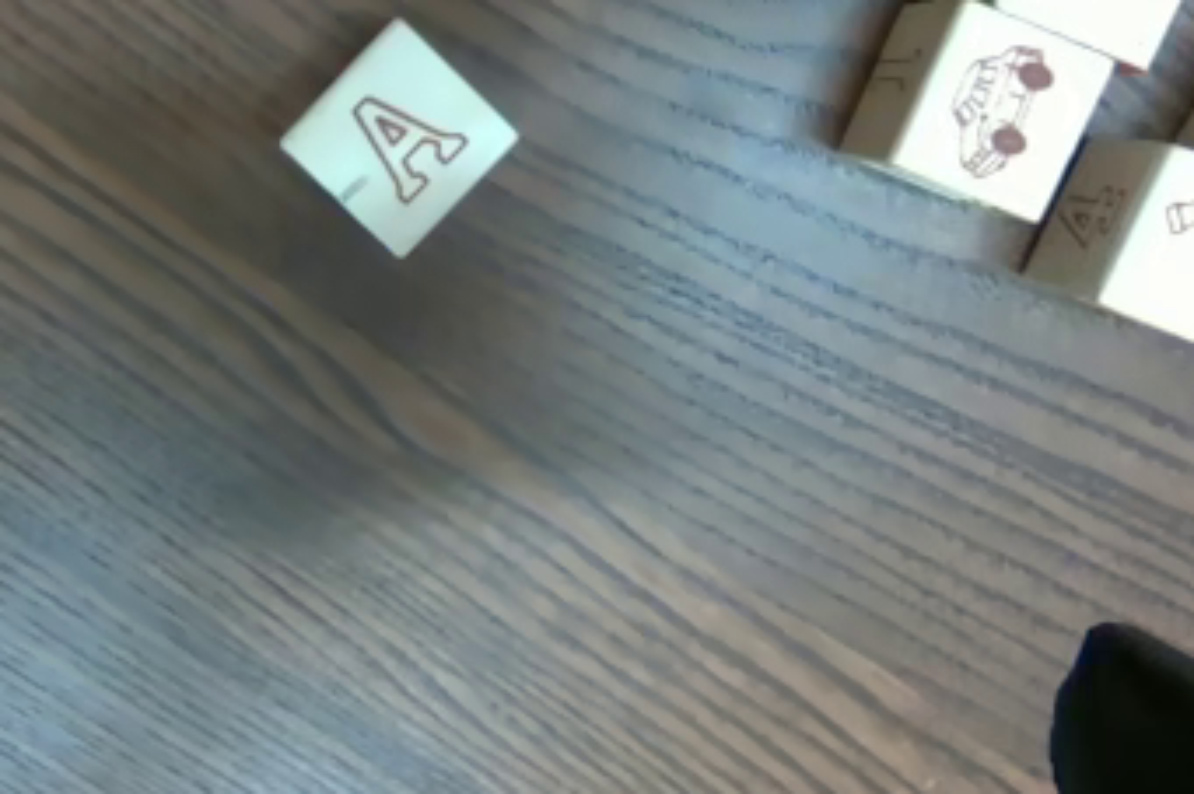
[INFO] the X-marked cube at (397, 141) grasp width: 0.03 m.
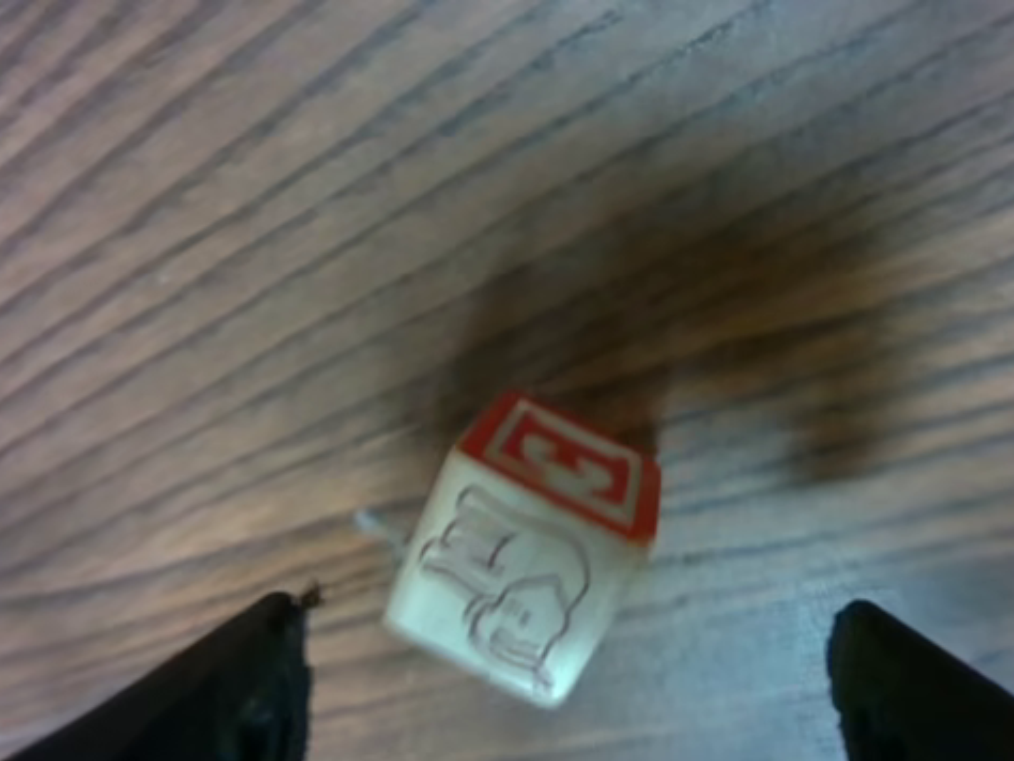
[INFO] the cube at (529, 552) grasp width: 0.03 m.
